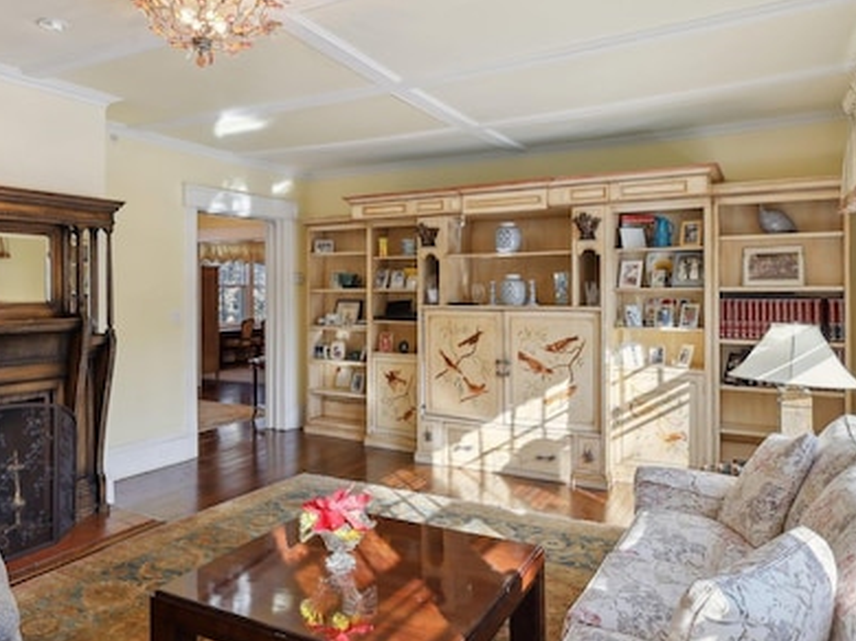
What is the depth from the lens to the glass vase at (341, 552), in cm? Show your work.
Opposite edges: (341, 530), (341, 575)
Real span across the view ~ 15.6 cm
Span in pixels = 575 - 530 = 45 px
Focal length ~ 690 px
Distance = focal length * real span / span in pixels = 690 * 15.6 / 45 = 239.2 cm
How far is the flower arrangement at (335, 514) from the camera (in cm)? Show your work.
Opposite edges: (297, 520), (372, 520)
Real span across the view ~ 25.8 cm
Span in pixels = 372 - 297 = 75 px
Distance = focal length * real span / span in pixels = 690 * 25.8 / 75 = 237.4 cm
